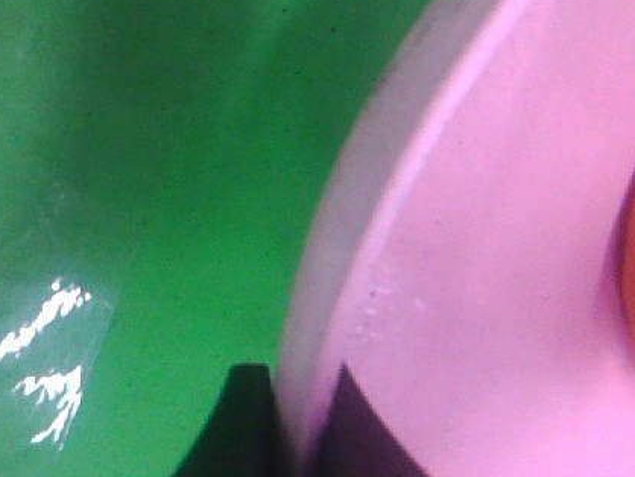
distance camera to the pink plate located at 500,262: 12.2 cm
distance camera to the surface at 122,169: 19.4 cm
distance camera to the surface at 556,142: 11.9 cm
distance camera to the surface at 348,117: 22.5 cm
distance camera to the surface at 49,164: 18.4 cm
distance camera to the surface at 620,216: 13.6 cm
